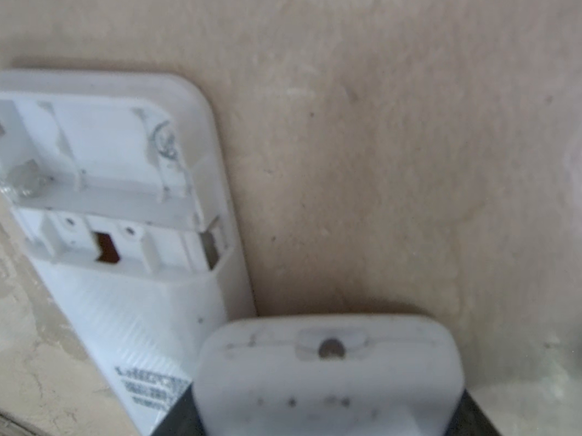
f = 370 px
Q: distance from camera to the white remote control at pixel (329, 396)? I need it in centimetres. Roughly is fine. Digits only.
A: 7
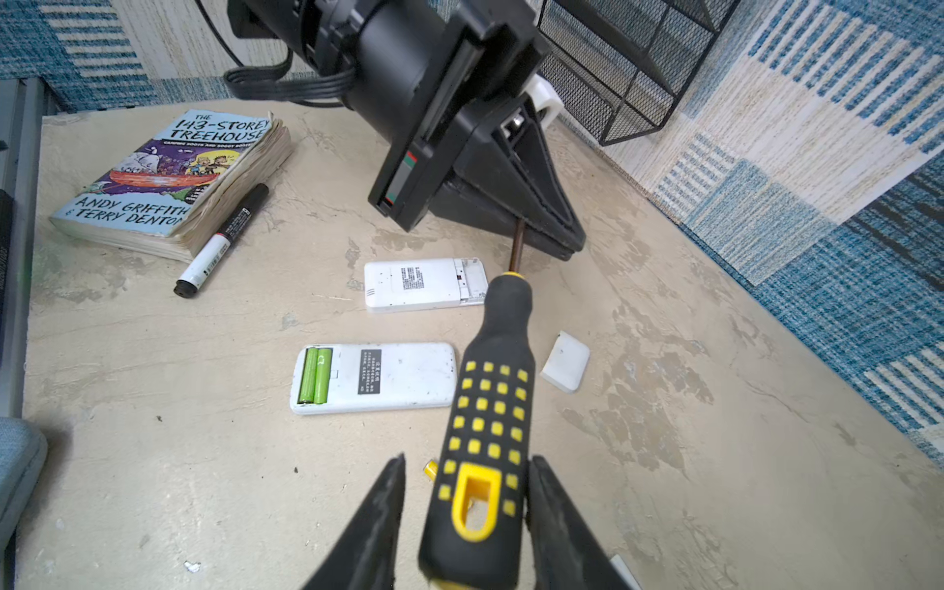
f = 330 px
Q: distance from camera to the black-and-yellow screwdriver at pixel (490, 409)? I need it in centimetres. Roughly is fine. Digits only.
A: 9
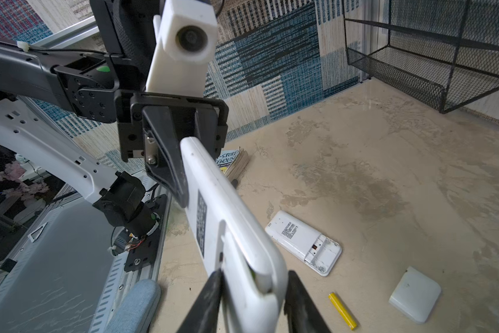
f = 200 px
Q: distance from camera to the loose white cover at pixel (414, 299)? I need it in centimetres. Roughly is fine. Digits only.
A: 24
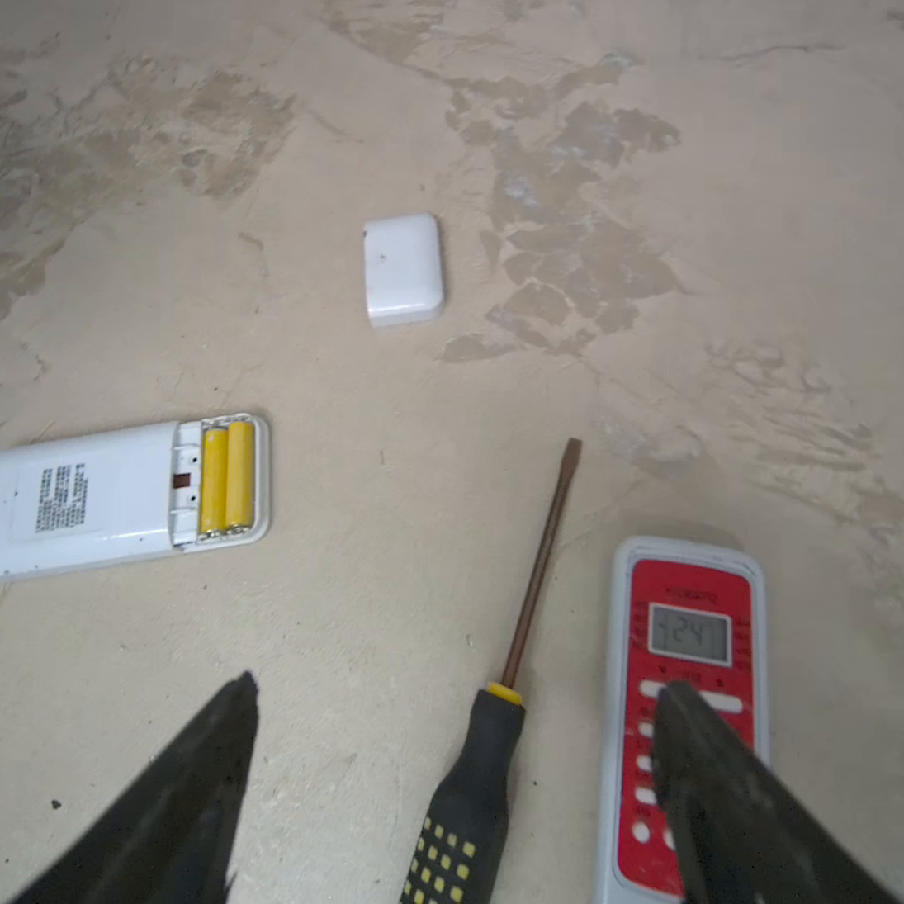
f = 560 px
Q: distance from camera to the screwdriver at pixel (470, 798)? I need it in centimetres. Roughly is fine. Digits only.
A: 18
